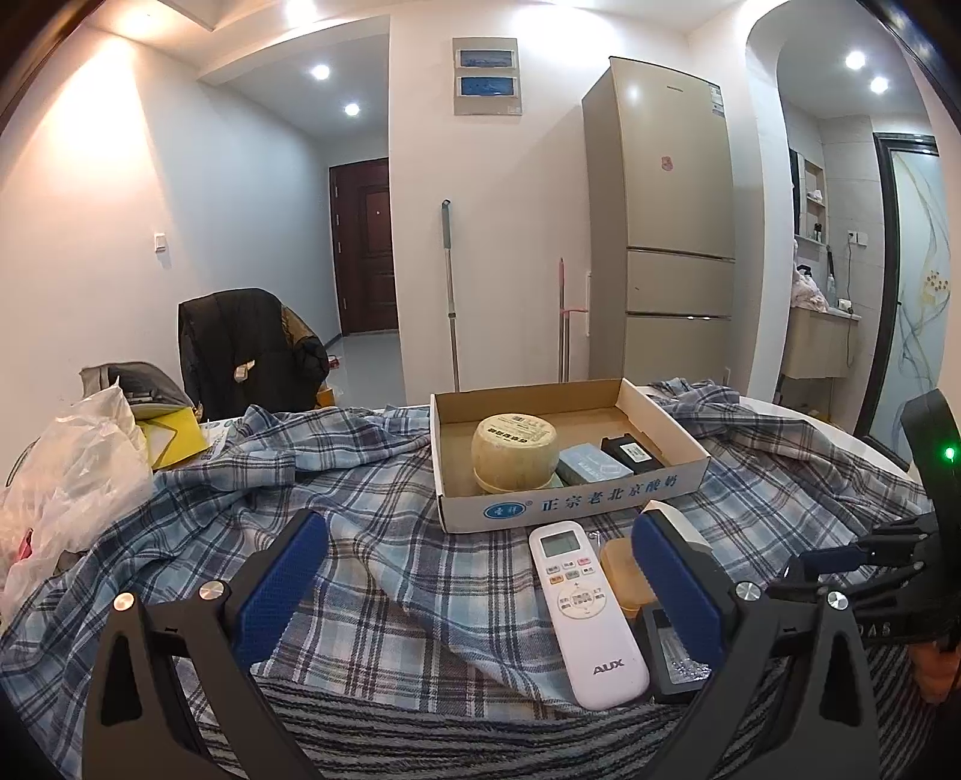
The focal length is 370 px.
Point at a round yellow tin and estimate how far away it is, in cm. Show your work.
Pixel: (514, 450)
Edges: (471, 456), (558, 447)
Apparent size = √((558 − 471)² + (456 − 447)²) = 87 px
Real size ≈ 6.9 cm
Depth = focal length × real size ÷ apparent size = 370 × 6.9 ÷ 87 = 29.3 cm
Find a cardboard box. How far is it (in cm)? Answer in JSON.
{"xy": [685, 447], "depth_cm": 31.7}
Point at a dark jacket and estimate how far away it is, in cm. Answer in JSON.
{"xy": [241, 348], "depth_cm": 122.6}
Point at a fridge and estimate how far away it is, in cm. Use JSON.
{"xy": [661, 240], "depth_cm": 115.5}
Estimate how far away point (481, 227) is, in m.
1.57
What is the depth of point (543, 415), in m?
0.44
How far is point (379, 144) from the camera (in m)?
3.40
